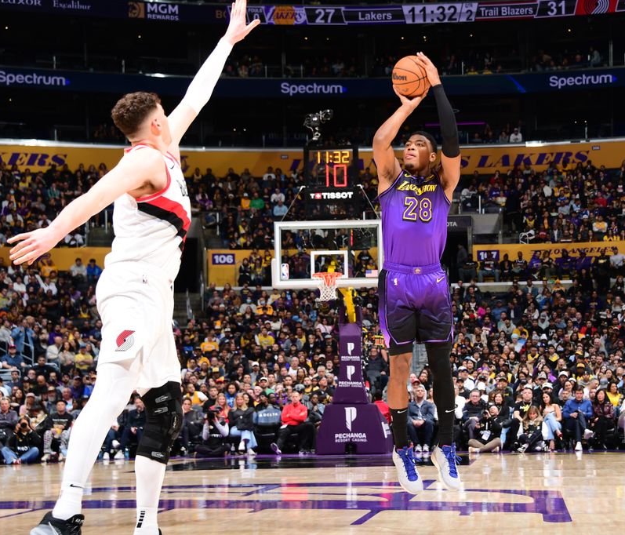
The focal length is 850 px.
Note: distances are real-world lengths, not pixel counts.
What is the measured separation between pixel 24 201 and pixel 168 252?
946 inches

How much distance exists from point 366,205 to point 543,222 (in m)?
7.61

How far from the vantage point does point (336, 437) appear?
592 inches

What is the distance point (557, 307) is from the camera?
24.2m

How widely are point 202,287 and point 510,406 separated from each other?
13.4 metres

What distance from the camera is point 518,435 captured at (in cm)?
1574

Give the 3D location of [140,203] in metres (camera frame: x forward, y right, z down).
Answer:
(4.57, -0.92, -0.34)

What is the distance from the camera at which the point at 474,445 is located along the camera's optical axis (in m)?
15.6

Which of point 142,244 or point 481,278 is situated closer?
point 142,244

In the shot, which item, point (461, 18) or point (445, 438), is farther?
point (461, 18)

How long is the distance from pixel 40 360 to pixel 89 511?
1304 cm

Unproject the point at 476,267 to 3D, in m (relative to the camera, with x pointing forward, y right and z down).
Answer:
(26.88, 5.16, -0.01)

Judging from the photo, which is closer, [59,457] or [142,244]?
[142,244]

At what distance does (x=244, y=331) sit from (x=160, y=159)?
18.9 metres

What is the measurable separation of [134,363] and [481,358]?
1687cm

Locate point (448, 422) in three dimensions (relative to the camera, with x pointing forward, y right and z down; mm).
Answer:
(6747, 1073, 1225)

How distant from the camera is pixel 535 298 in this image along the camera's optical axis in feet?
82.1

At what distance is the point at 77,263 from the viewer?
2553cm

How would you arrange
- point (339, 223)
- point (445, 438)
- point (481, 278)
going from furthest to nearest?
point (481, 278) > point (339, 223) > point (445, 438)

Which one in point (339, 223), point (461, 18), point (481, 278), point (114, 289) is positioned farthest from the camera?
point (461, 18)

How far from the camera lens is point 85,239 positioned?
2720 cm

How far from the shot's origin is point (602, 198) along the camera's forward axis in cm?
2911

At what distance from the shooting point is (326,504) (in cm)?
673
